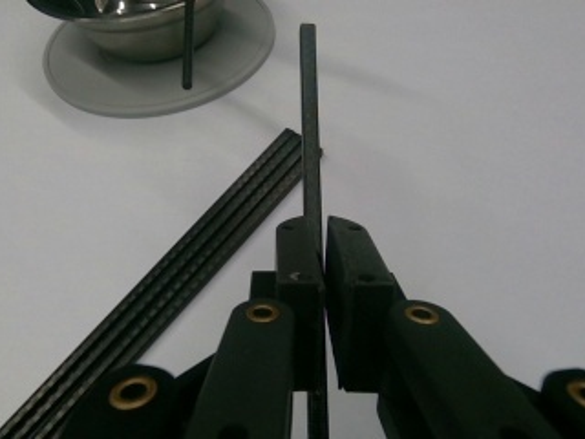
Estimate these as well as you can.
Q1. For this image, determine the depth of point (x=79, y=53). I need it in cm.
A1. 26.3 centimetres

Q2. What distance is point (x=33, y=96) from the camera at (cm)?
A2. 24.9 centimetres

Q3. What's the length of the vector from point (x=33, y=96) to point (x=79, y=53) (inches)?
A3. 1.7 inches

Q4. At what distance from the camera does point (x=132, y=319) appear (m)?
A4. 0.162 metres

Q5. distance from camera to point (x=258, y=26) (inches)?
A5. 10.8 inches

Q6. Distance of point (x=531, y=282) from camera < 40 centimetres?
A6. yes

